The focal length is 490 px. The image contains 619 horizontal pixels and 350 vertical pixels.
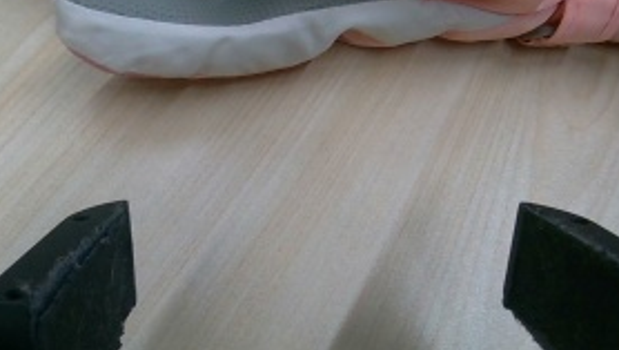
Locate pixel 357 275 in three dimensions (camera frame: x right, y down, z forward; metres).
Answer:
(0.012, 0.026, 0.127)

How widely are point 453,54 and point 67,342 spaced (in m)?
0.146

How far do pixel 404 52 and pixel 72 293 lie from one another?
131 millimetres

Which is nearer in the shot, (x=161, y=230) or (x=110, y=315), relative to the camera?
(x=110, y=315)

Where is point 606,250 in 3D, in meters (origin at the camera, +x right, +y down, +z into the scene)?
(0.045, 0.012, 0.075)

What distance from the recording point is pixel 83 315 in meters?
0.070

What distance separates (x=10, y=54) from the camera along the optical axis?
5.57 inches

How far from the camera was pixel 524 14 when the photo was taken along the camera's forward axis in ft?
0.473

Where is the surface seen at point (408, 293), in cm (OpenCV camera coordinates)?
(2.6, 3.1, 12.7)

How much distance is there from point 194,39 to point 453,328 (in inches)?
3.91

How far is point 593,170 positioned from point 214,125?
4.58 inches

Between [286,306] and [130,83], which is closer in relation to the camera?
[286,306]

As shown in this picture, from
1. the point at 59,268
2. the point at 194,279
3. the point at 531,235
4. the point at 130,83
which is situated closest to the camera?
the point at 59,268

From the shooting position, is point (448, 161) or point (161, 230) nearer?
point (161, 230)

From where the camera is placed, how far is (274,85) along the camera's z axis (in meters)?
0.151

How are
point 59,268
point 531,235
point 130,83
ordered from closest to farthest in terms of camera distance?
point 59,268, point 531,235, point 130,83

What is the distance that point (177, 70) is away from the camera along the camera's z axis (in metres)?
0.127

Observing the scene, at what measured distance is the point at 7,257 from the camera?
11.5cm

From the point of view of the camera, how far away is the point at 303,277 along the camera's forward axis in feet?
0.410

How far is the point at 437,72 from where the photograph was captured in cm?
16.3

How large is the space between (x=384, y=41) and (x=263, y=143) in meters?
0.047

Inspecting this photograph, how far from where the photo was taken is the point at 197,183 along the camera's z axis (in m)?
0.132

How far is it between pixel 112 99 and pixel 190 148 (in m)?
0.028
